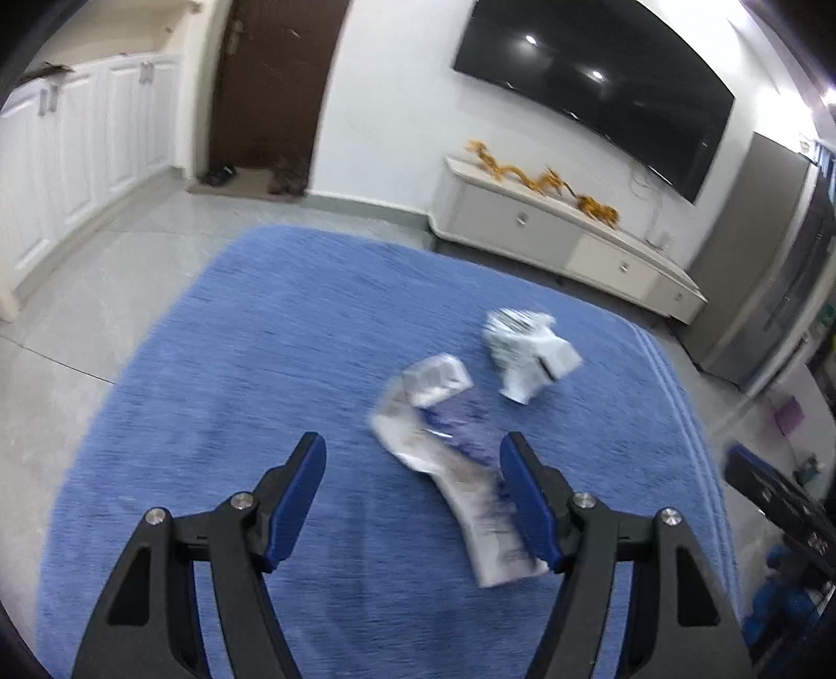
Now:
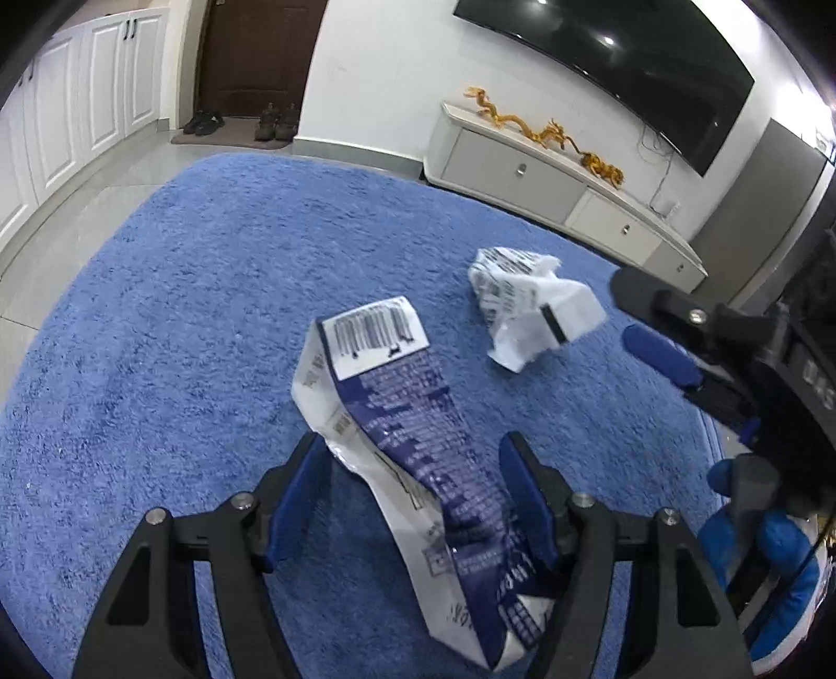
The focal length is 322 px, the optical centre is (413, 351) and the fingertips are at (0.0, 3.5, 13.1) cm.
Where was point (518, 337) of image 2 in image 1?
[522, 378]
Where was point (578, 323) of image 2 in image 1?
[562, 367]
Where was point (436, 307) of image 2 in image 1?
[462, 359]
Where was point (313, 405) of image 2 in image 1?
[391, 428]
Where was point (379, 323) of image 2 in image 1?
[435, 371]
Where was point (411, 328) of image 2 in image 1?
[458, 374]
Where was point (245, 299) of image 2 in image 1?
[324, 356]
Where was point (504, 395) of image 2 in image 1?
[513, 420]
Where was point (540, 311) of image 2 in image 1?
[536, 360]
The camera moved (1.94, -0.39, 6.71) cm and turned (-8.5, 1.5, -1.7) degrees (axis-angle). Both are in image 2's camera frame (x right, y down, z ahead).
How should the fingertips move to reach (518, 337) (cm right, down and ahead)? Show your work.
Match in image 1: (522, 378)
Lens distortion: small
With the camera's turn undone = (522, 378) rotated by (8.5, -1.5, 1.7) degrees = (512, 333)
Disparity in x = 512 − 518 = -6 px, too small to triangulate
Depth ≈ 15.1 cm
Right of the camera ≈ 5.1 cm
Down from the camera ≈ -0.7 cm
Offset = (right, down, depth) − fingertips = (5.1, -0.7, 15.1) − (0.0, 3.5, 13.1) = (5.1, -4.2, 2.0) cm
Would closing now pinch that exact spot? no
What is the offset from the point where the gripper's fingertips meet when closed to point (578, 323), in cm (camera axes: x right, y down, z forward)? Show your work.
Match in image 1: (562, 367)
Lens distortion: large, but it mostly cancels out here
With the camera's turn undone = (562, 367) rotated by (8.5, -1.5, 1.7) degrees = (552, 323)
Disparity in x = 552 − 578 = -26 px
Pixels from centre = 552 − 413 = 139 px
Depth = (focal length × move right − pixels from centre × move ahead) / disparity = (322 × 1.94 − 139 × 6.71) / (-26) = (624.68 − 932.69) / (-26) = -308.01 / (-26) = 11.8 cm
Right of the camera ≈ 6.7 cm
Down from the camera ≈ -1.2 cm
Offset = (right, down, depth) − fingertips = (6.7, -1.2, 11.8) − (0.0, 3.5, 13.1) = (6.7, -4.7, -1.3) cm
Would closing now pinch that exact spot? no
